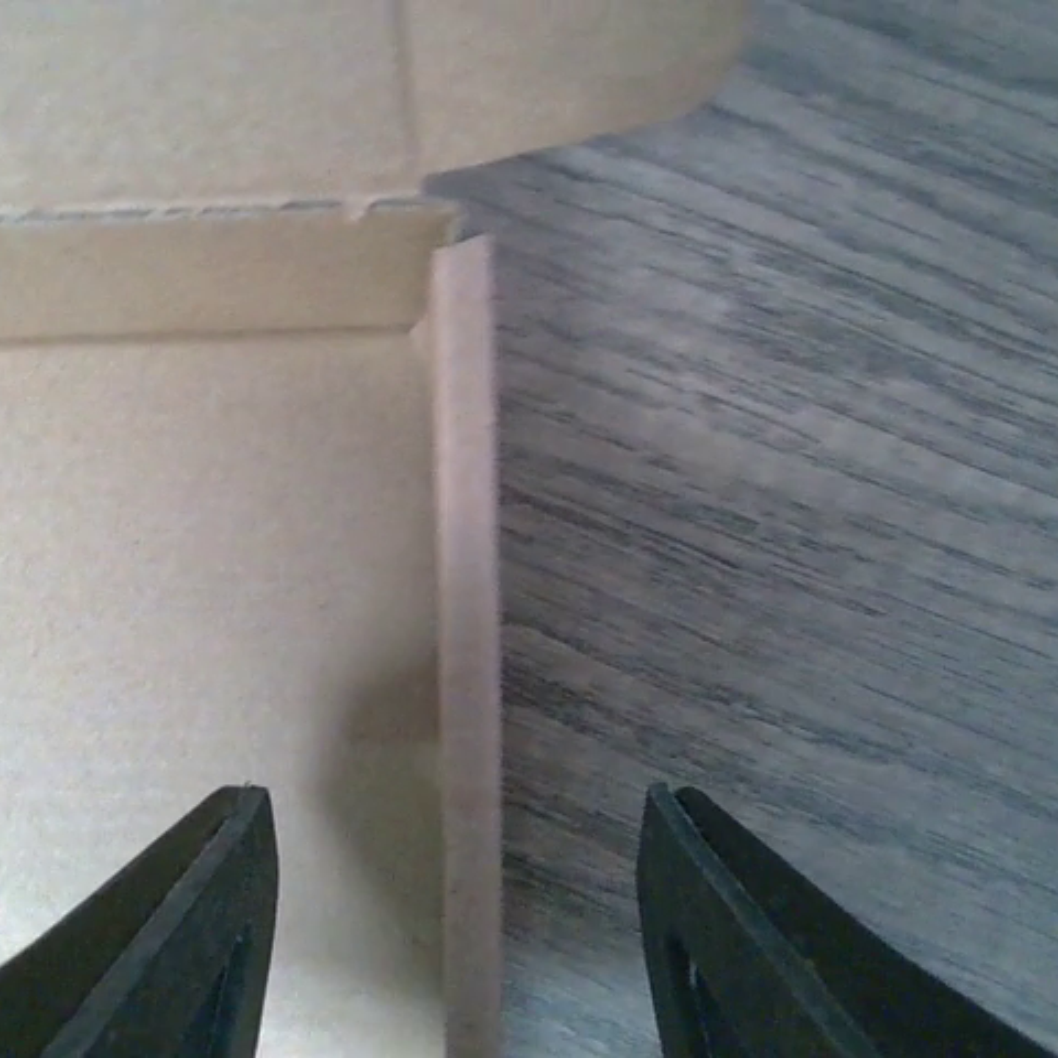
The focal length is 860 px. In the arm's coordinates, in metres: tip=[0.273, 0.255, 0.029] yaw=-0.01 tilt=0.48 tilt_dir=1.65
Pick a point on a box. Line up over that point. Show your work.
Box: pixel (122, 501)
Where the gripper would land: (457, 839)
Gap right in the image: about -0.043 m
Gap up in the image: about 0.038 m
Image right, in the arm's axes = (cos(yaw), sin(yaw)) = (cos(-0.01), sin(-0.01)) = (1.000, -0.010)
Image up, in the arm's axes = (-sin(yaw), cos(yaw)) = (0.010, 1.000)
Move = gap right * image right + gap up * image up = -0.043 * (1.000, -0.010) + 0.038 * (0.010, 1.000) = (-0.043, 0.038) m
Target = tip + move = (0.273, 0.255) + (-0.043, 0.038) = (0.230, 0.293) m
Distance to move = sqrt((-0.043)^2 + 0.038^2) = 0.057 m
Lined up before the move (within 0.02 m)? 0.057 >= 0.02, so no
